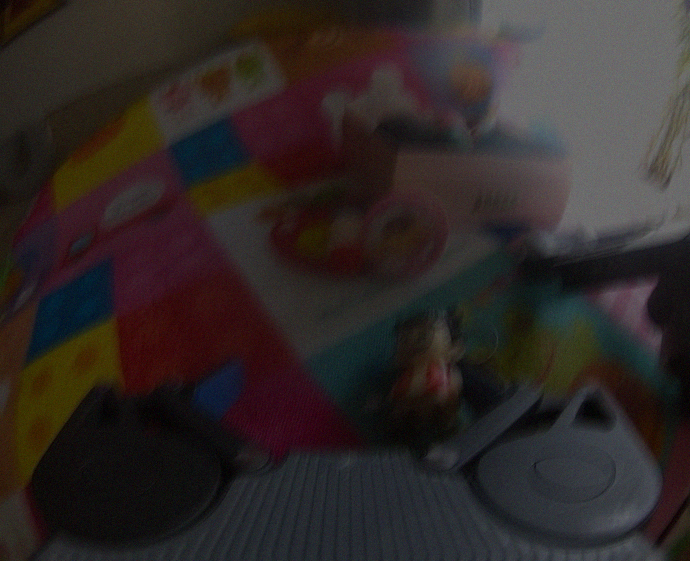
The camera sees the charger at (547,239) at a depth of 8.8 inches.
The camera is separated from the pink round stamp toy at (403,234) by 7.8 inches.
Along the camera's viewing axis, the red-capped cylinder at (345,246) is 7.9 inches out.
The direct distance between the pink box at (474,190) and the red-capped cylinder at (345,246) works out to 4.9 inches.
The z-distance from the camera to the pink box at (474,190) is 9.5 inches.
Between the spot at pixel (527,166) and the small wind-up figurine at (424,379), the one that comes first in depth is the small wind-up figurine at (424,379).
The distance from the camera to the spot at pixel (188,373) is 5.9 inches.
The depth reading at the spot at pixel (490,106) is 18.4 inches.
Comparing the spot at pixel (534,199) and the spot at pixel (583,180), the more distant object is the spot at pixel (583,180).
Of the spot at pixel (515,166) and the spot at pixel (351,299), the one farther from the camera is the spot at pixel (515,166).
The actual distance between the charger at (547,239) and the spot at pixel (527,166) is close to 2.7 inches.
